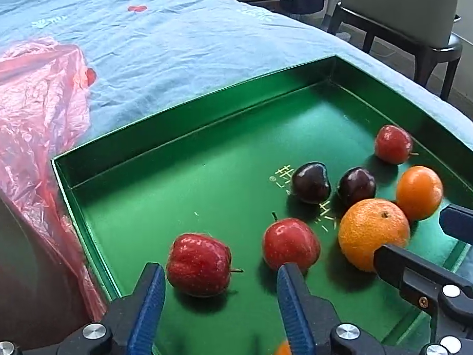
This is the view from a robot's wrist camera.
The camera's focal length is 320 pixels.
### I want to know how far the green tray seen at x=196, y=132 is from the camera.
~26.3 centimetres

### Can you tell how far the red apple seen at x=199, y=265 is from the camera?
~15.7 centimetres

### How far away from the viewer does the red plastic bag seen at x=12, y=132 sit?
~24.0 centimetres

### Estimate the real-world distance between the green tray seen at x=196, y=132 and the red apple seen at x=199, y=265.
~13.8 centimetres

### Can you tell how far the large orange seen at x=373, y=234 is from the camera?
~16.0 centimetres

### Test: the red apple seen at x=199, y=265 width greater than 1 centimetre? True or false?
true

